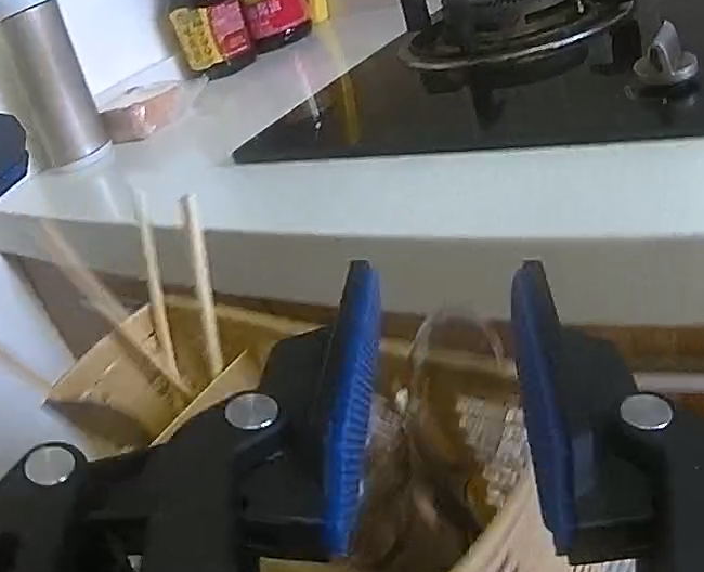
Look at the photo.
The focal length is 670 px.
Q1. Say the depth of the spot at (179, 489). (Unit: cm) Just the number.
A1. 7.5

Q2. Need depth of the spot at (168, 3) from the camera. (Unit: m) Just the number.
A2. 0.811

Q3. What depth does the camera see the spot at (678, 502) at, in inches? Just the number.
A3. 2.6

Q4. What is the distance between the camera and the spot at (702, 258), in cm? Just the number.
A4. 24.3

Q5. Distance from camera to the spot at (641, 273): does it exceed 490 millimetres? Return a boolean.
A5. False

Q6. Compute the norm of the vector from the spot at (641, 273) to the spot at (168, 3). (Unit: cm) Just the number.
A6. 75.7

